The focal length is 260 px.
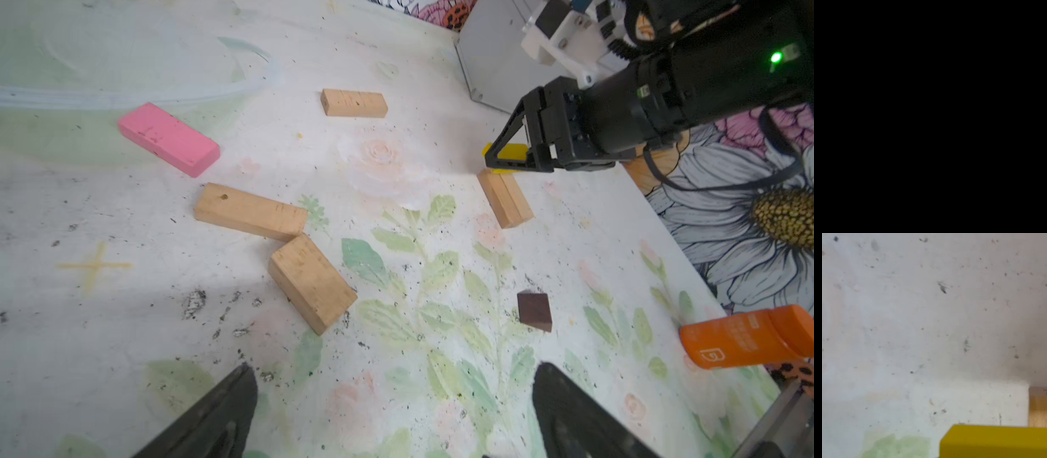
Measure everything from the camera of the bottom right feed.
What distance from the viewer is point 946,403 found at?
151 mm

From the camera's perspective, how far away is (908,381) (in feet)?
0.51

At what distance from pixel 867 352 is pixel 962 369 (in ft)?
0.17

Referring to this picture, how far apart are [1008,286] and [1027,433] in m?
0.07

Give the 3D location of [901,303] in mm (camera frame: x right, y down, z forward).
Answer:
(-15, -21, 151)

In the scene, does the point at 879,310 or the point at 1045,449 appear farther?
the point at 879,310

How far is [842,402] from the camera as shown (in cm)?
16.9

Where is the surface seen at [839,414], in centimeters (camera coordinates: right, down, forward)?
(-4.6, 3.3, 17.0)

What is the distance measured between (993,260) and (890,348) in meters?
0.07

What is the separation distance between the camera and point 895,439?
0.533ft

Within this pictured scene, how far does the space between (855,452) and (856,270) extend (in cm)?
9.1

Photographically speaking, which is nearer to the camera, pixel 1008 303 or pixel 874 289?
pixel 1008 303

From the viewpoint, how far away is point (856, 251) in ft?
0.51

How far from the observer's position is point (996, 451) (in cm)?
8.4

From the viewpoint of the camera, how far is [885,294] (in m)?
0.15

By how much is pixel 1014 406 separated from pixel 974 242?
0.09 meters

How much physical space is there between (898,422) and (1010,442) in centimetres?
8.7

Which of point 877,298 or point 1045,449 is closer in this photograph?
point 1045,449

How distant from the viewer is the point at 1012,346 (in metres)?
0.14

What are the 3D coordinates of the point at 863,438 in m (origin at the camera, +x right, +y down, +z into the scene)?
(-0.034, 0.046, 0.168)

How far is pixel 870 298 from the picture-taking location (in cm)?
15.5

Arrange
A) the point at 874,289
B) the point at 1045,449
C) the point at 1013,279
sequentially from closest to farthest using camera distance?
the point at 1045,449 < the point at 1013,279 < the point at 874,289

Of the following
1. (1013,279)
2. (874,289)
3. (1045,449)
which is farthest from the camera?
(874,289)
